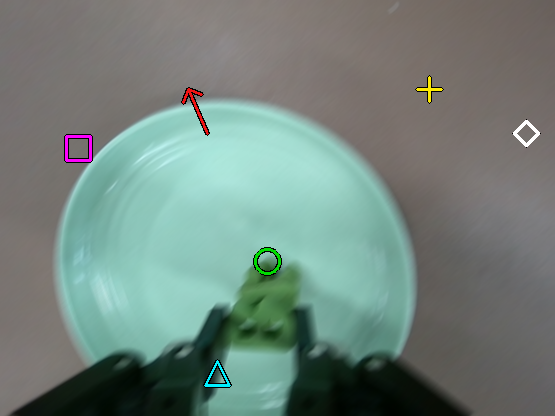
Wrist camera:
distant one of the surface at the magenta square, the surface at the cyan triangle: surface at the magenta square
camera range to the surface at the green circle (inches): 7.7
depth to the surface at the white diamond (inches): 7.0
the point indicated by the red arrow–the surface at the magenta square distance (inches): 3.2
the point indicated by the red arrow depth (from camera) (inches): 7.6
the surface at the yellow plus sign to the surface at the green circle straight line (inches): 5.1
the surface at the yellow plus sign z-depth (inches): 7.0
